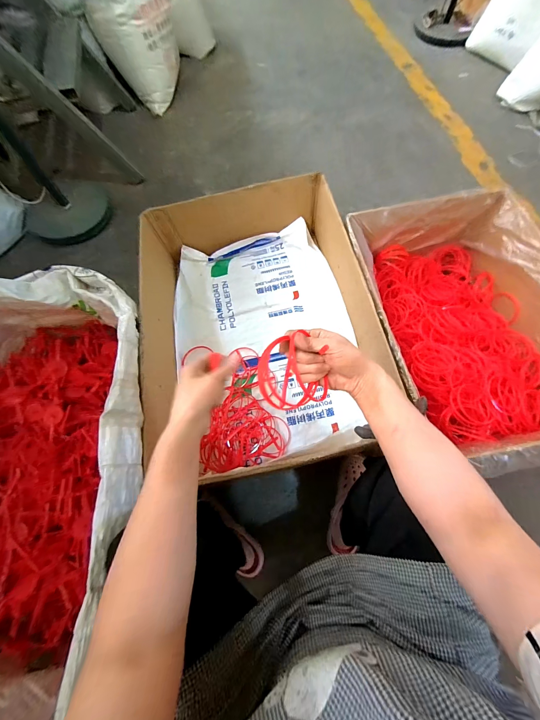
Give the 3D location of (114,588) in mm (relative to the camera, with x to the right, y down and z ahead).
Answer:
(-148, 216, 270)

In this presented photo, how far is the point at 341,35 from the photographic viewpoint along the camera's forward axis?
150.0cm

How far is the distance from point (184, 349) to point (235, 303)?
191 mm

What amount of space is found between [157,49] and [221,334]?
4.414 ft

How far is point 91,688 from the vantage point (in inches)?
8.87

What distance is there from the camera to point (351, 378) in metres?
0.364

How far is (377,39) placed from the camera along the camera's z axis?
1.454 m

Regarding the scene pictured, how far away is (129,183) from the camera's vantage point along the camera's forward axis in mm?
1108

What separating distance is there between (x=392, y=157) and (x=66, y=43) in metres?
1.355

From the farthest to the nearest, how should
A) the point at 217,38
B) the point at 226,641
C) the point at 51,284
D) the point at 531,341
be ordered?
the point at 217,38
the point at 531,341
the point at 51,284
the point at 226,641

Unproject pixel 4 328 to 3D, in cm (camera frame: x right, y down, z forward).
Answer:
(-61.6, -7.4, 66.1)

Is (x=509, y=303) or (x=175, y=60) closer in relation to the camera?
(x=509, y=303)

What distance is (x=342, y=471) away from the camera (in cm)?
77.5

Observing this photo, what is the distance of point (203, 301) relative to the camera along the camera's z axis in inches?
31.48

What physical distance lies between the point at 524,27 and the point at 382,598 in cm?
221.9

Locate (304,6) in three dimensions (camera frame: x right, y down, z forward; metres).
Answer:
(0.180, -1.837, 1.452)

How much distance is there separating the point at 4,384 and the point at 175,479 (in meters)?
0.576

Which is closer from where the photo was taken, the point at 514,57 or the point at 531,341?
the point at 531,341

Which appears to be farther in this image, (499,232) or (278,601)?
(499,232)

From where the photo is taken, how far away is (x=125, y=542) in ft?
0.961

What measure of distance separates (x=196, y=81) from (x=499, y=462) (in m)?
1.857

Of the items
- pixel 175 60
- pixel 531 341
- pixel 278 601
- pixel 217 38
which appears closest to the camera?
pixel 278 601

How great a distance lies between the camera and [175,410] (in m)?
0.338
